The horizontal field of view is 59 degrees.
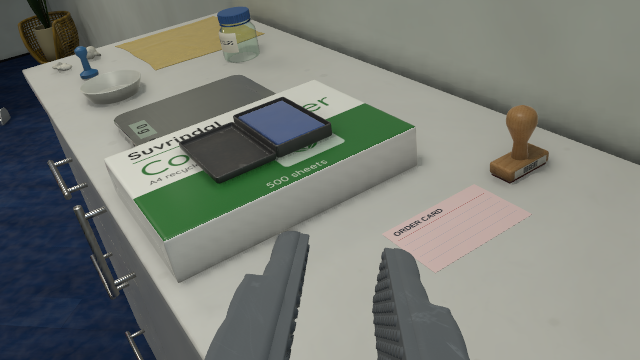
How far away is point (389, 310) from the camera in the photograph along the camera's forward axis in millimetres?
162

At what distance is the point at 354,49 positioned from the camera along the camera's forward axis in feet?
3.26

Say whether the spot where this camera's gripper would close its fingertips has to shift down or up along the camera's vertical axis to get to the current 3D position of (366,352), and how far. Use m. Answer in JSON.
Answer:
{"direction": "down", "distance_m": 0.100}

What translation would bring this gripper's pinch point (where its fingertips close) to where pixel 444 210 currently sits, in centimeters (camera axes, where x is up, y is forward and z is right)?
(0.2, 37.0, 11.9)

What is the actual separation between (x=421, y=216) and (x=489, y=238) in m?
0.07

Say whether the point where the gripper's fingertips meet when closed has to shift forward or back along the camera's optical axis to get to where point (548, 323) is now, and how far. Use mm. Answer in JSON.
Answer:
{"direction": "forward", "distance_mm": 231}

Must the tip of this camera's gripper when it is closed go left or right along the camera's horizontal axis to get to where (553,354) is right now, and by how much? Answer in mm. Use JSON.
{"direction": "right", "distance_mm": 162}

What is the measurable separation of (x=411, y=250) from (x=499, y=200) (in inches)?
4.62

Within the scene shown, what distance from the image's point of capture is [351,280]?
507 millimetres

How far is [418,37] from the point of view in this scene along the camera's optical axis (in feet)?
2.75

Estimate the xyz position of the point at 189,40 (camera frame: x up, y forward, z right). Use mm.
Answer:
(296, 1199, -277)

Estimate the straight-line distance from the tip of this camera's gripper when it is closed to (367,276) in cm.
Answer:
30.9

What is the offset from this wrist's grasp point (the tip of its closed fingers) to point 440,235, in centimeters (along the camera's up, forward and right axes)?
(-2.0, 33.7, 10.8)

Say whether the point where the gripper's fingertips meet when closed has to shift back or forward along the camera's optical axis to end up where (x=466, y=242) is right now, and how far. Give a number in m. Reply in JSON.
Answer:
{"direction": "forward", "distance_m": 0.323}

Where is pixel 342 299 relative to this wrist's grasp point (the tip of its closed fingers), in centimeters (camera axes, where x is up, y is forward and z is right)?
(-7.0, 28.2, 1.2)

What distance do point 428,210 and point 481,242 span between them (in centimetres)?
7.1

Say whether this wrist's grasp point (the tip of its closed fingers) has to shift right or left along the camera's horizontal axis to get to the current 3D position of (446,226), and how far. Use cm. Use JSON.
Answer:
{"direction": "right", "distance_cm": 11.6}

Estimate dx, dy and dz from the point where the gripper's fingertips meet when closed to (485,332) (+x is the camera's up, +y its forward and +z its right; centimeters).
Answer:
(-8.5, 23.1, 12.0)

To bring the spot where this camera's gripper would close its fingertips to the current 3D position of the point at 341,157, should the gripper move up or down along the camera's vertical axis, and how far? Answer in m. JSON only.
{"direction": "up", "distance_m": 0.057}

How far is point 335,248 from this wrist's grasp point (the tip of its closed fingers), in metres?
0.34
